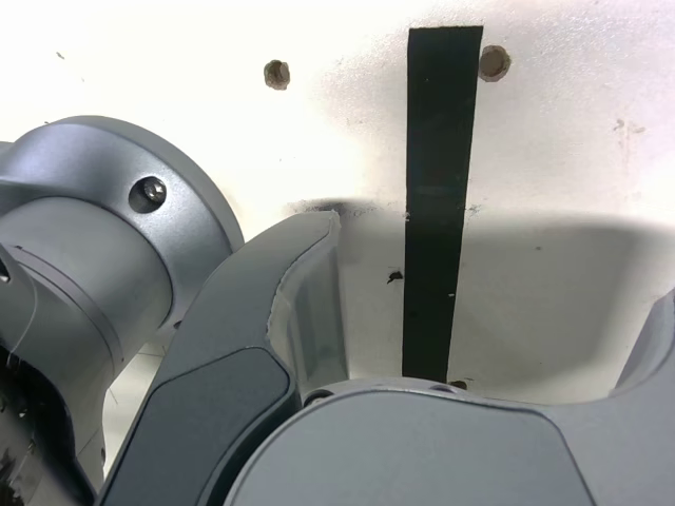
Can you tell how far the black strip at [442, 201] is from the camera? Roughly is fine. Tell me briefly. Answer: 14 cm, roughly.
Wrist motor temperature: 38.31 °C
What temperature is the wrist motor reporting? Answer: 38.31 °C
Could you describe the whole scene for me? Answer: A grey robot gripper reaches in from the bottom of the view over a white, slightly scuffed surface. A long black strip runs down the surface, with a couple of round holes near its upper part. On the left is a rounded grey metallic piece with a recessed screw, and the gripper casts a soft shadow on the right.
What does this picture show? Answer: It shows a grey robot gripper above a white surface marked with a black strip and a few small holes.
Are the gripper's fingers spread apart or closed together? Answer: Spread apart
